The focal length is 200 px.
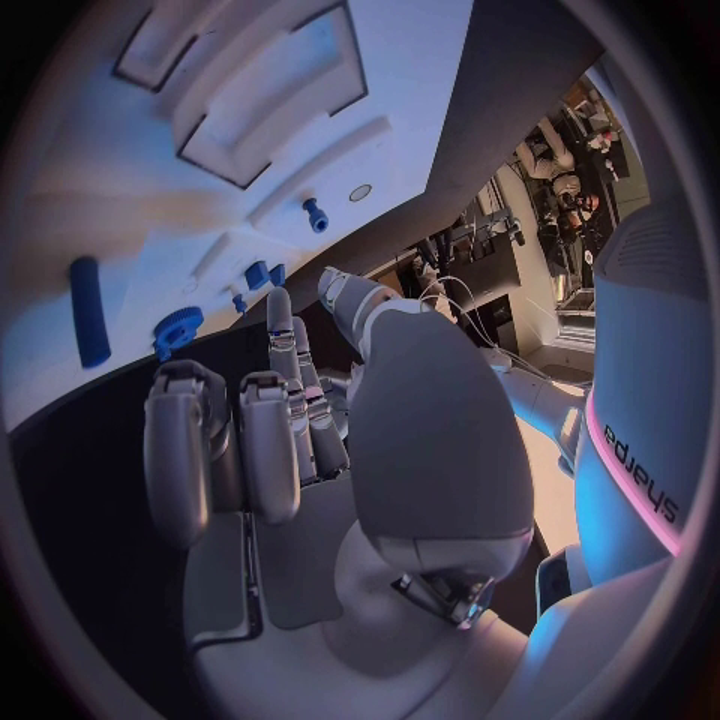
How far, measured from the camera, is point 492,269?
46.84 inches

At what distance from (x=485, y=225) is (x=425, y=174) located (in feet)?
4.51

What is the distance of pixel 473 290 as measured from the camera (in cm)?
125.8

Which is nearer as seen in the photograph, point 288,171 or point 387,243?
point 288,171

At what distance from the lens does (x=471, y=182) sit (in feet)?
0.84

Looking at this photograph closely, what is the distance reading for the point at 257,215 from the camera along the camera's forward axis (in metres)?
0.12

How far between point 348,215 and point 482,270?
142.9 centimetres

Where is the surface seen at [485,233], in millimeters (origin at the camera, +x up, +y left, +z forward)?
(722, -938, 1161)

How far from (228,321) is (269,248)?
20.7cm

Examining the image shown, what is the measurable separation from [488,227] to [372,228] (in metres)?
1.36

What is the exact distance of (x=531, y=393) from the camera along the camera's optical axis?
34.0 centimetres

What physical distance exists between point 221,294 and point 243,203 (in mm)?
132

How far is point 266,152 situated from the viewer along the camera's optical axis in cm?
6.4

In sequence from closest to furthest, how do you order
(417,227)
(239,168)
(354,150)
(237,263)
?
1. (239,168)
2. (354,150)
3. (237,263)
4. (417,227)

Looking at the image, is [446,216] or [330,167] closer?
[330,167]

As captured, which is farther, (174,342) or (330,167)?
(174,342)

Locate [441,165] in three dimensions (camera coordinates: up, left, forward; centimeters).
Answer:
(18.3, -10.3, 18.3)

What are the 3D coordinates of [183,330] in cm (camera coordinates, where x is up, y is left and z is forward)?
(2.5, 19.1, 17.7)

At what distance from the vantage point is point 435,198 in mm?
283

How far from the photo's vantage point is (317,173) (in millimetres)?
109

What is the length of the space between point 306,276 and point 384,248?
0.21 meters

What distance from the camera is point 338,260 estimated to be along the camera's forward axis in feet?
1.21

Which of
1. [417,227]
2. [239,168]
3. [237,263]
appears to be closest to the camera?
[239,168]
